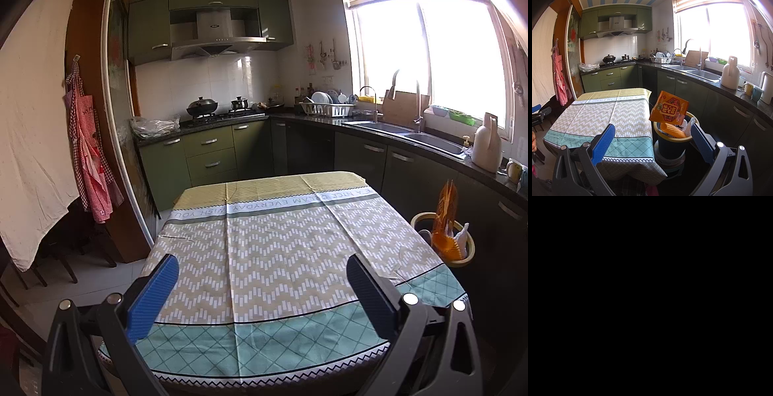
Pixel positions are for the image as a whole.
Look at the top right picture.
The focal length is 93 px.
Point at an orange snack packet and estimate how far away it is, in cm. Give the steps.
Pixel: (669, 111)
Edges: (664, 123), (675, 95)
Span in pixels = √((675 − 664)² + (123 − 95)²) = 30 px
Physical span ≈ 11.5 cm
Distance from the camera = focal length × physical span / span in pixels = 93 × 11.5 / 30 = 35.6 cm
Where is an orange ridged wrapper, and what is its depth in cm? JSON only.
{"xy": [674, 130], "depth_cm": 35.4}
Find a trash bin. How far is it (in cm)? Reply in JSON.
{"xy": [673, 147], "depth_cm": 39.8}
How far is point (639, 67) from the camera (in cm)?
186.6
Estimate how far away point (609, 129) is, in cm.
9.1
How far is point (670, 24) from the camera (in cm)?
135.9
